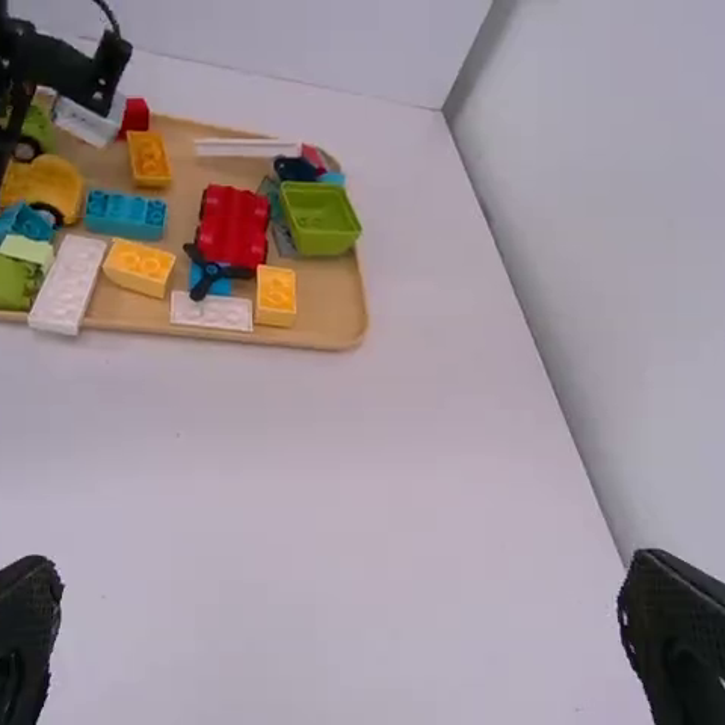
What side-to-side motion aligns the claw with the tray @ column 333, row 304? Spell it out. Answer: eleven millimetres to the left
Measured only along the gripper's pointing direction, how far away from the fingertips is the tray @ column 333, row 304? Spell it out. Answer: four hundred thirty-two millimetres
